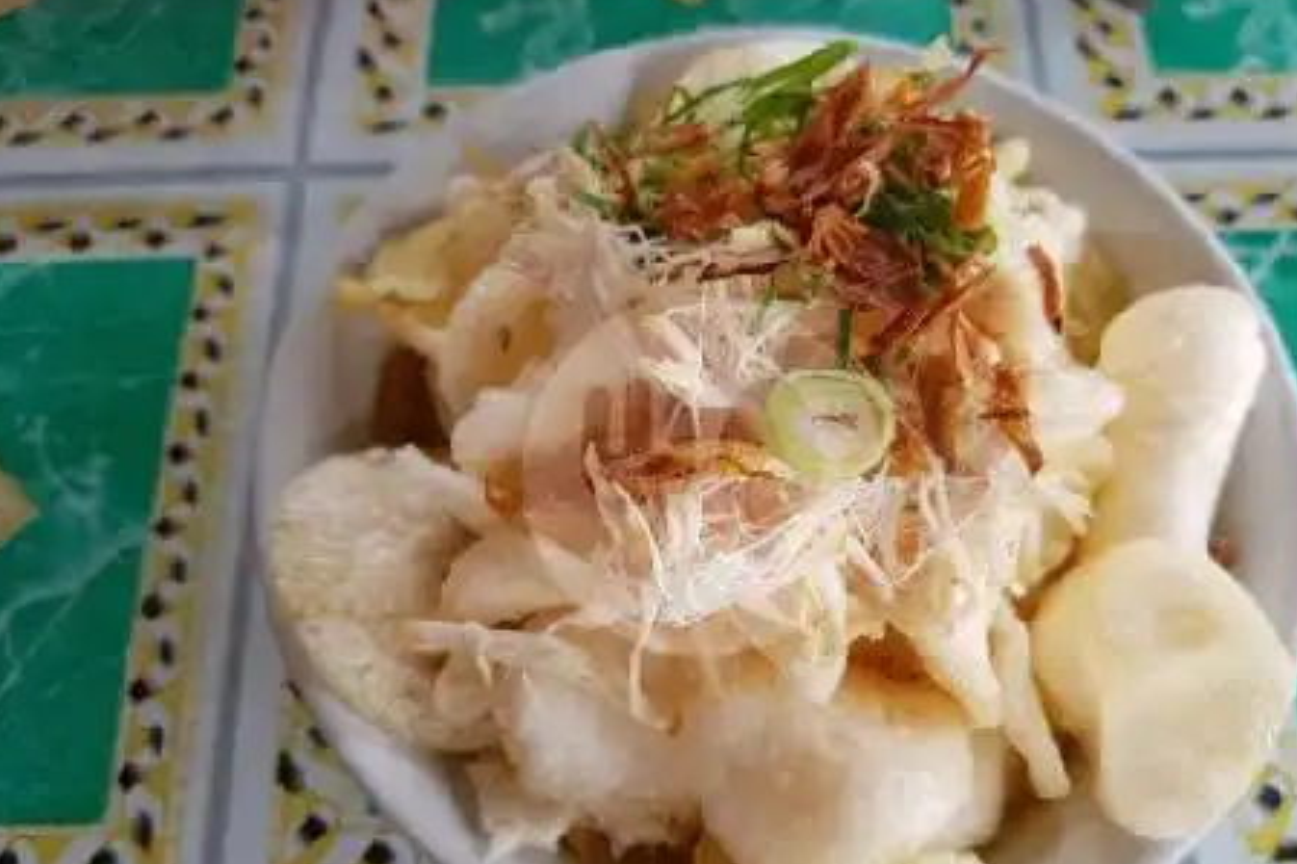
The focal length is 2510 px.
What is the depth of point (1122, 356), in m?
0.412
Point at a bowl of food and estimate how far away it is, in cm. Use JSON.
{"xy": [787, 515], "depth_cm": 37.8}
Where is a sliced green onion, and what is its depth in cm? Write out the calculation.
Position in the image: (830, 423)
Edge pixels: (764, 414), (891, 432)
Size in the image = sqrt((891 - 764)**2 + (432 - 414)**2) = 128 px
Actual size ~ 1.9 cm
Depth = focal length * actual size / size in the image = 2510 * 1.9 / 128 = 37.3 cm
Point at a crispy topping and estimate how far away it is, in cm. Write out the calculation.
Position in the image: (1050, 287)
Edge pixels: (1038, 247), (1061, 333)
Size in the image = sqrt((1061 - 1038)**2 + (333 - 247)**2) = 89 px
Actual size ~ 1.4 cm
Depth = focal length * actual size / size in the image = 2510 * 1.4 / 89 = 39.5 cm
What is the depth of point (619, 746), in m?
0.388
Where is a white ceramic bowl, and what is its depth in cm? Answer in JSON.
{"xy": [1038, 845], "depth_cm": 39.1}
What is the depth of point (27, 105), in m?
0.546
